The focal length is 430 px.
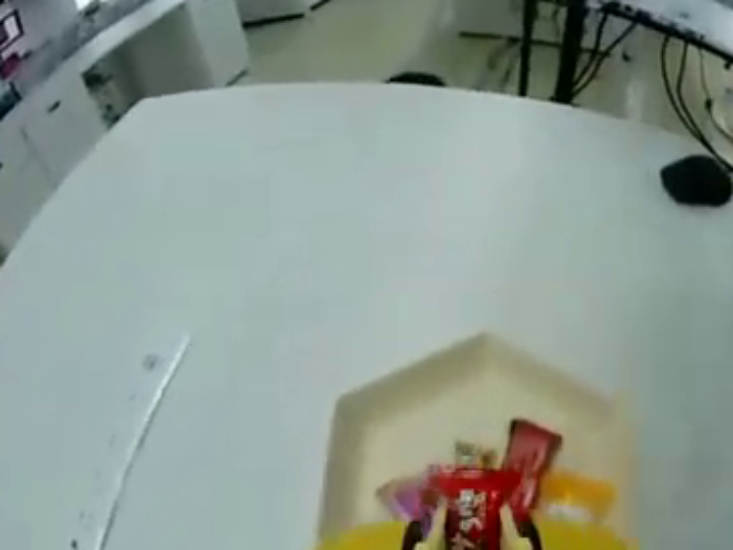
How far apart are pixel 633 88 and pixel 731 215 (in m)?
2.10

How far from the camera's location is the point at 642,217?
0.36 metres

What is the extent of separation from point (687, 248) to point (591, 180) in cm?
12.6

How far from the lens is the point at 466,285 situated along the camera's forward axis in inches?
13.95

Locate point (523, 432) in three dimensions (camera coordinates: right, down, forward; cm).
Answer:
(10.0, 10.2, 25.4)

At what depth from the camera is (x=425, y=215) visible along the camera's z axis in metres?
0.41

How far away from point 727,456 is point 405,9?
3.66 m

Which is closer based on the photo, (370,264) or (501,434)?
(501,434)

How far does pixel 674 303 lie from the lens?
0.30 metres

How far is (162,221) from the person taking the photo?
1.697ft

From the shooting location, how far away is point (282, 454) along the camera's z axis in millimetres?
298

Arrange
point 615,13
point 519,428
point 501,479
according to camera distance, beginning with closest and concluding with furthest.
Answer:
point 501,479, point 519,428, point 615,13

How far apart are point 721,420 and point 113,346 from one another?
0.57m

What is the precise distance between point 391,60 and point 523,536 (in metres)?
2.67

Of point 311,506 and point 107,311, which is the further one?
point 107,311

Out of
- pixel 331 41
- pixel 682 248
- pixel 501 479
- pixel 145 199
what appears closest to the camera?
pixel 501 479

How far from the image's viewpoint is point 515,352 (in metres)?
0.28

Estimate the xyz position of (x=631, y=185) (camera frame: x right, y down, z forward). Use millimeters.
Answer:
(275, -106, 392)

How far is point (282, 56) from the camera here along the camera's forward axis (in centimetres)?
281.8

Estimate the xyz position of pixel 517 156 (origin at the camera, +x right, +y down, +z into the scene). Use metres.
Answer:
(0.161, -0.136, 0.448)

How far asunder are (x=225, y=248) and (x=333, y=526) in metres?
0.31

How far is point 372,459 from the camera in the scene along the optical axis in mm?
276
